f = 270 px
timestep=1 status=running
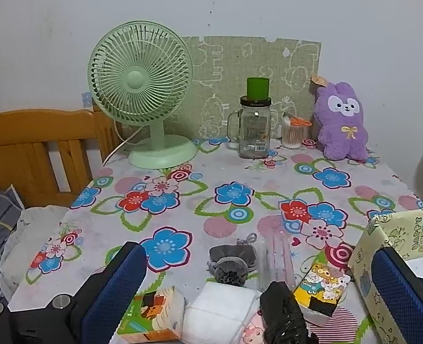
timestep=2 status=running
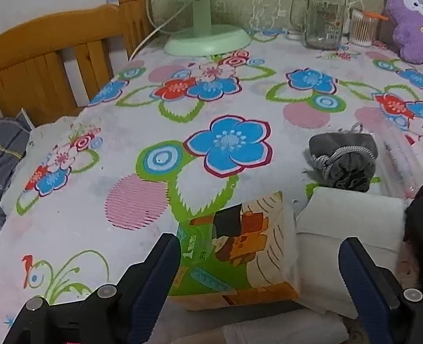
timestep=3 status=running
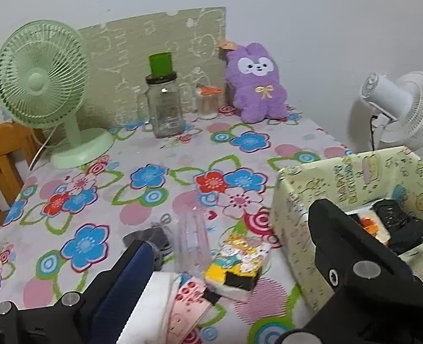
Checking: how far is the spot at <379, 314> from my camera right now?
4.7 cm.
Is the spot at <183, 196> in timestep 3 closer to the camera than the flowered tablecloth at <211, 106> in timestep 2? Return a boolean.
False
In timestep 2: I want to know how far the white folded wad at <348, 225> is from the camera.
14.5 cm.
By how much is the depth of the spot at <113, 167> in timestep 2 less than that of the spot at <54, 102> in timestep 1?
48.2 cm.
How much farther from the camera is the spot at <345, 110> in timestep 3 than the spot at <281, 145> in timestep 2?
60.1 cm.
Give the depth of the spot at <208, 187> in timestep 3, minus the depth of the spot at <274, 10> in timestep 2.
-9.1 cm.
